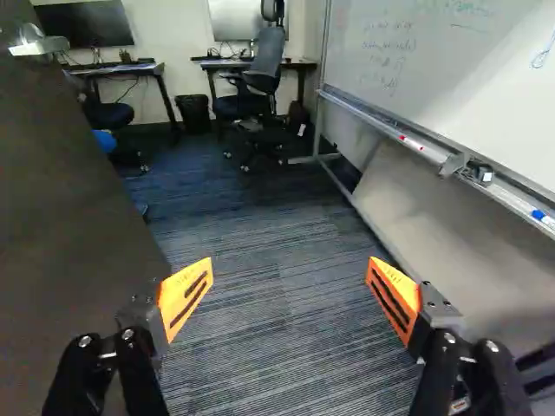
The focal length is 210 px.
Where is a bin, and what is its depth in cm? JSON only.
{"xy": [192, 113], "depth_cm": 253.3}
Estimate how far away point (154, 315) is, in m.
0.114
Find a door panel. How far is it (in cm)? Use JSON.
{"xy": [70, 199], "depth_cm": 50.7}
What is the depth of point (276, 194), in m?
1.716
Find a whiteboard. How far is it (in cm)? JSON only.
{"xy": [451, 78], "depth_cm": 68.7}
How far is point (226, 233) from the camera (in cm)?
137.7
